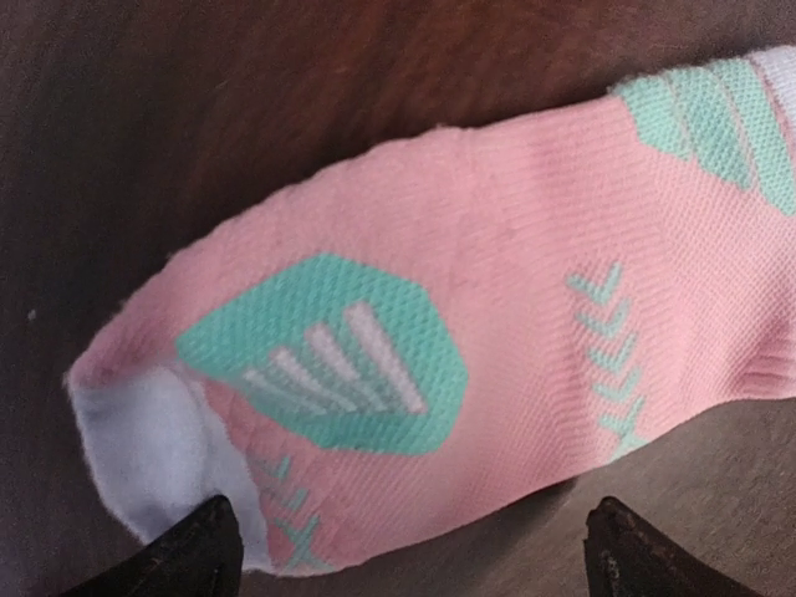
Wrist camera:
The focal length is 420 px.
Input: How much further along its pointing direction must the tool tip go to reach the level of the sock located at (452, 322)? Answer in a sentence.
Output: Measured along the approach axis, the fingertips are short of the sock located at (452, 322) by 1.1 centimeters.
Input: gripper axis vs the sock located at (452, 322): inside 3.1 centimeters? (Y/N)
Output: N
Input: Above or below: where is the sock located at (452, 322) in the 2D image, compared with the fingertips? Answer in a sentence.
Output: In the 2D image, the sock located at (452, 322) is above the fingertips.
